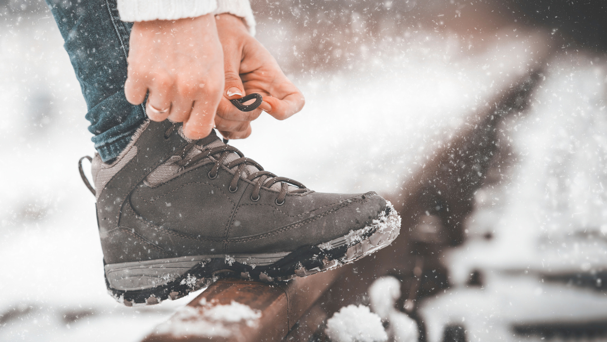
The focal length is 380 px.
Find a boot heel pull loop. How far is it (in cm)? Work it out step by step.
Pixel: (84, 176)
Edge pixels: (82, 157), (93, 195)
Size in pixels = √((93 - 82)² + (195 - 157)²) = 40 px
Actual size ≈ 4.1 cm
Depth = focal length × actual size / size in pixels = 380 × 4.1 / 40 = 38.9 cm
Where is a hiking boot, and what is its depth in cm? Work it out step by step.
Pixel: (220, 218)
Edge pixels: (99, 210), (397, 232)
Size in pixels = √((397 - 99)² + (232 - 210)²) = 299 px
Actual size ≈ 26.1 cm
Depth = focal length × actual size / size in pixels = 380 × 26.1 / 299 = 33.2 cm
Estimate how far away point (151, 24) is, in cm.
25.6
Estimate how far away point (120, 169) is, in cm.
33.6
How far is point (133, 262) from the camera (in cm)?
34.2
